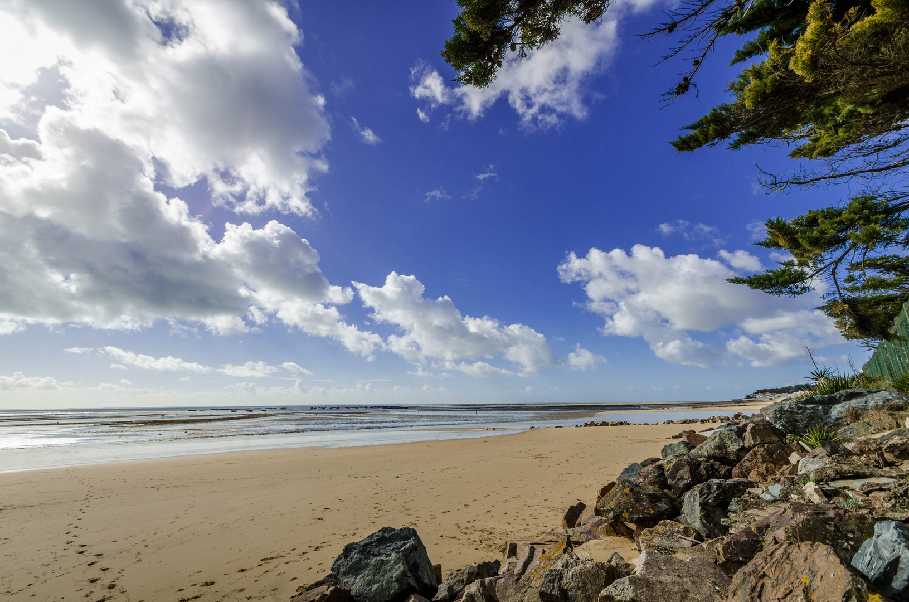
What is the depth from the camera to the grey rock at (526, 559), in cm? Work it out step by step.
Opposite edges: (537, 547), (513, 575)
Physical size across the line of sight ≈ 38.9 cm
Size in pixels = √((537 − 513)² + (575 − 547)²) = 37 px
Focal length ≈ 380 px
Depth = focal length × physical size ÷ size in pixels = 380 × 38.9 ÷ 37 = 399.5 cm
